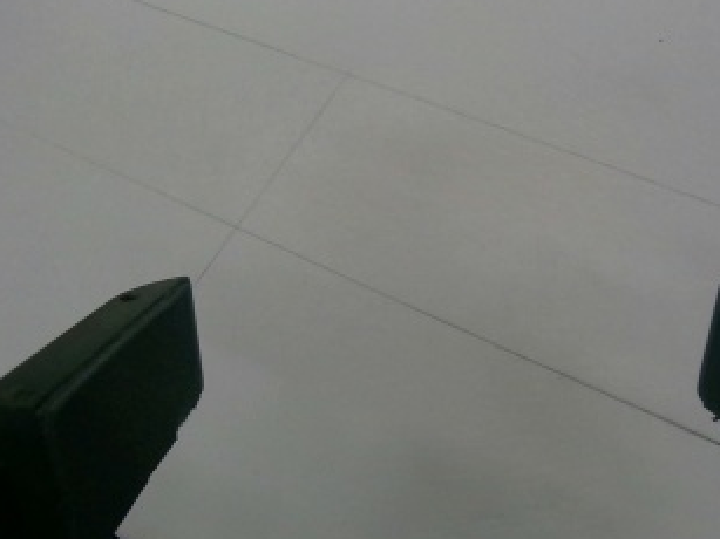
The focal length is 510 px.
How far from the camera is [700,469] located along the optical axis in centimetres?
15.4

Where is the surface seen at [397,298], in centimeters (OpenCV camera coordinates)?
(1.5, 1.1, 19.1)

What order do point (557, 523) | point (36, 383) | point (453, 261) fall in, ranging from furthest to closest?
point (453, 261) → point (557, 523) → point (36, 383)

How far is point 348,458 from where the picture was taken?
0.168 metres

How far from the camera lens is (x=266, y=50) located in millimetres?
254

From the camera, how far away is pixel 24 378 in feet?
0.218

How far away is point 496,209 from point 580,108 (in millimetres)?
68

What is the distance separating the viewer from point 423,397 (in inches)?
6.87

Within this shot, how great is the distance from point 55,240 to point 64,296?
27mm

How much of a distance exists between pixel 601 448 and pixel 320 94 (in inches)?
7.37

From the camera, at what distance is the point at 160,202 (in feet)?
0.723

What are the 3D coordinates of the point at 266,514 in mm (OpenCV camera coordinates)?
(-29, 78, 164)

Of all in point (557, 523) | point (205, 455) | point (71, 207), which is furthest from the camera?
point (71, 207)

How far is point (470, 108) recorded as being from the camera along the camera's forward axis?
227mm

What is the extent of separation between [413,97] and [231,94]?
85 mm

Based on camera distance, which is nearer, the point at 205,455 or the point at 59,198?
the point at 205,455

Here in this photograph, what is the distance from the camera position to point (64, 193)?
0.227 metres

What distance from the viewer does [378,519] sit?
0.160 m

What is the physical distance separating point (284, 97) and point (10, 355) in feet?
0.498

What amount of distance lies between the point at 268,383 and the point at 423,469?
61 millimetres

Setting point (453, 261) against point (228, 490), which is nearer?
point (228, 490)

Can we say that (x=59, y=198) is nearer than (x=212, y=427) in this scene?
No

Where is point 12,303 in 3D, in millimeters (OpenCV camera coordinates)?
(-133, 13, 206)
